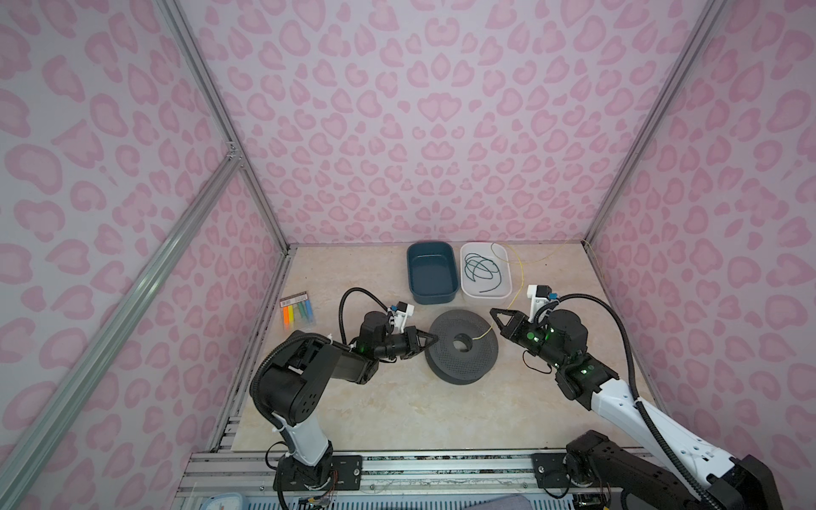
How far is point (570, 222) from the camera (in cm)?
120.6
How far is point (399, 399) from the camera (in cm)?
86.6
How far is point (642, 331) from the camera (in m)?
0.98
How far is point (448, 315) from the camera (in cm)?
91.5
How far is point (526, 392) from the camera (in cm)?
87.1
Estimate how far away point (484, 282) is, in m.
1.10
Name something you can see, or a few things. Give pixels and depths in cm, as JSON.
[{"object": "dark teal plastic tray", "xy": [432, 264], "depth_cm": 117.4}, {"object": "dark green cable", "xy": [464, 260], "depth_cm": 113.3}]
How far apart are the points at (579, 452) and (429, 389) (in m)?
0.38
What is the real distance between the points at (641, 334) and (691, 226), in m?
0.36
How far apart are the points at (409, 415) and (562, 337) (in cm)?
46.0
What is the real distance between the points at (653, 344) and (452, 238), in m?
0.73
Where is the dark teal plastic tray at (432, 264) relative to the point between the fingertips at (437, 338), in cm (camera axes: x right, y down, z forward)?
-0.3, -20.9, 29.6
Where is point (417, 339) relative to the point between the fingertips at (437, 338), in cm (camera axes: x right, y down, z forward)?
-5.4, -0.5, -3.4
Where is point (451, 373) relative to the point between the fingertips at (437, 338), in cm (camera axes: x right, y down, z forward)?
3.7, 8.5, -3.7
